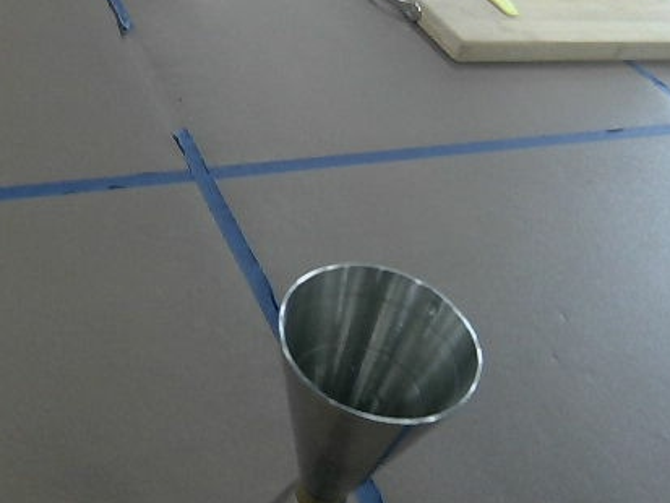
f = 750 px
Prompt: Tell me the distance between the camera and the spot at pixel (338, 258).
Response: Looking through the camera, the spot at pixel (338, 258) is about 37.3 cm away.

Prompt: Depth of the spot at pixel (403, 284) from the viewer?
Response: The distance between the lens and the spot at pixel (403, 284) is 19.0 cm.

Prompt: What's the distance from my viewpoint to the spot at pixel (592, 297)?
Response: The distance from the camera to the spot at pixel (592, 297) comes out to 39.7 cm.

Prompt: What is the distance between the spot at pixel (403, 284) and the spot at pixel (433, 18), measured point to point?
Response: A straight line from the spot at pixel (403, 284) to the spot at pixel (433, 18) would be 43.7 cm long.

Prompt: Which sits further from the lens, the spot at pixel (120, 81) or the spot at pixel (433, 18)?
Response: Comparing the spot at pixel (433, 18) with the spot at pixel (120, 81), the object at greater depth is the spot at pixel (433, 18).

